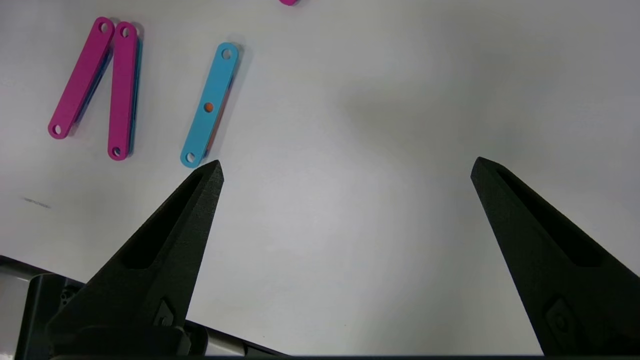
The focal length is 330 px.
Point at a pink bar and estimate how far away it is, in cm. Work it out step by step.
Pixel: (98, 39)
Edge pixels: (56, 138), (108, 19)
Apparent span = √((108 − 56)² + (138 − 19)²) = 130 px
Real span ≈ 12.9 cm
Distance from the camera = focal length × real span / apparent span = 330 × 12.9 / 130 = 32.7 cm
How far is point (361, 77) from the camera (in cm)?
28.9
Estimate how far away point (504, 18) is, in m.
0.270
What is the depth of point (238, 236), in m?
0.326
